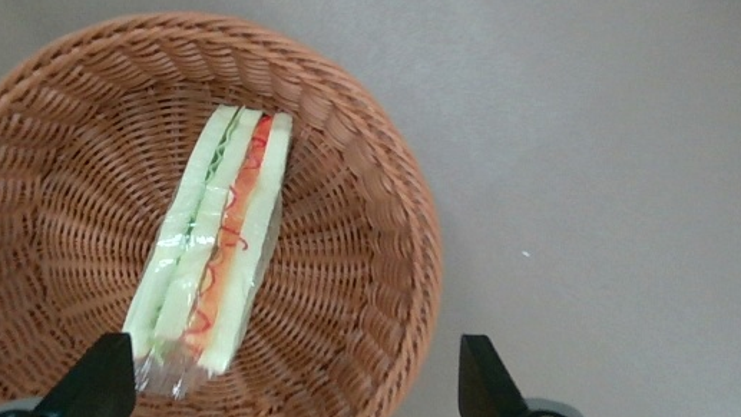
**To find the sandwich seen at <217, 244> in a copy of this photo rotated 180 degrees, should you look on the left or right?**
right

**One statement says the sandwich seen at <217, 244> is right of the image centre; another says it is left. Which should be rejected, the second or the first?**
the first

